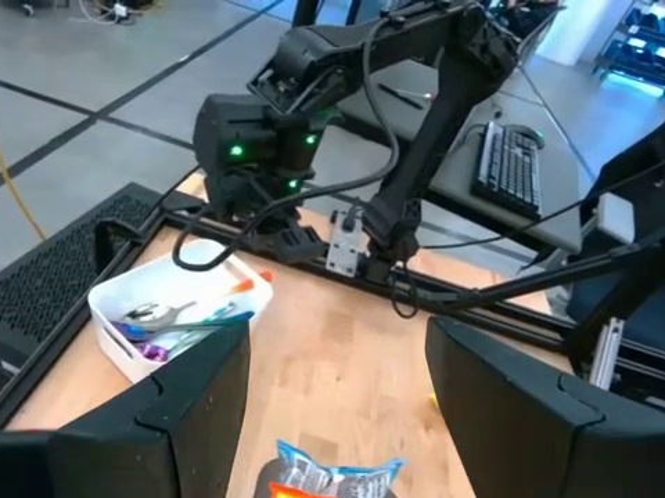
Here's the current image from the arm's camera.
- I need to know which of pixel (13, 107) and pixel (488, 435) is farther from the camera.
A. pixel (13, 107)
B. pixel (488, 435)
- A.
- Please tell me the depth of pixel (470, 141) as seen from the camera.
A. 61.5 centimetres
B. 123.5 centimetres
- B.
- Tell me the distance from the camera to pixel (348, 281).
A. 35.2 centimetres
B. 75.5 centimetres
- B.
- Distance from camera: which is greater, pixel (340, 327) or pixel (491, 317)?
A. pixel (340, 327)
B. pixel (491, 317)
- B.
